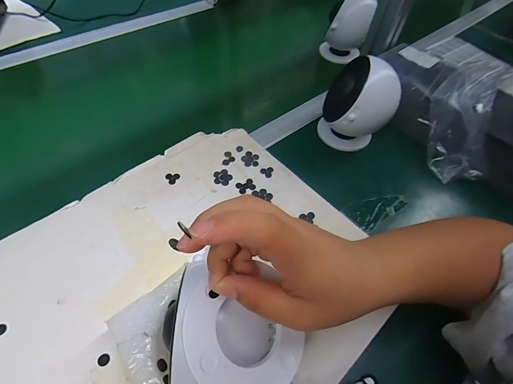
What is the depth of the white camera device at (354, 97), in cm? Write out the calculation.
Edge pixels: (391, 66), (323, 142)
Real size: about 14.8 cm
Size in pixels = sqrt((391 - 323)^2 + (142 - 66)^2) = 102 px
Focal length: about 290 px
Distance = focal length * real size / size in pixels = 290 * 14.8 / 102 = 42.1 cm
